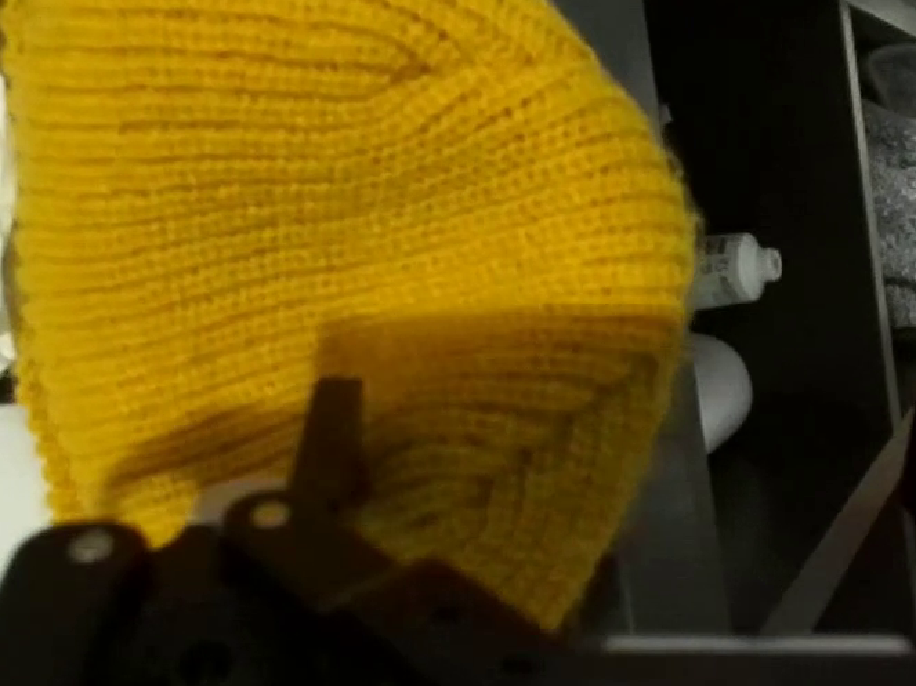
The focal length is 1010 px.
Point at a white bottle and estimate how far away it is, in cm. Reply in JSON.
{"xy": [735, 264], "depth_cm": 45.2}
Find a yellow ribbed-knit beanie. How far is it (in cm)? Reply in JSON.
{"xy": [348, 181], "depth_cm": 16.7}
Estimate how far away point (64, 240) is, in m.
0.180
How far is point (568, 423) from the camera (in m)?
0.161
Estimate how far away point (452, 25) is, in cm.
16.2
